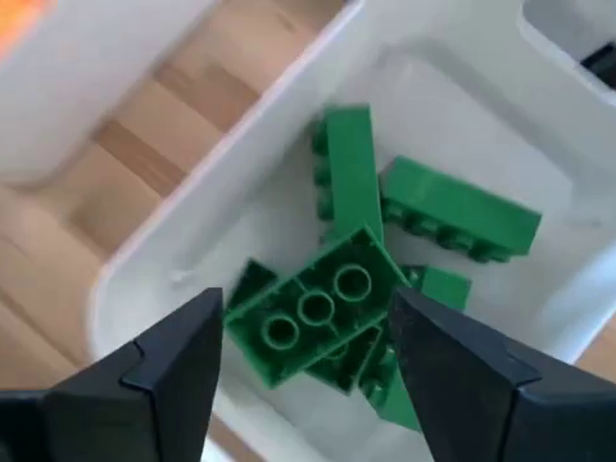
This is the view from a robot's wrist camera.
depth at the green block at (x=481, y=225): 7 inches
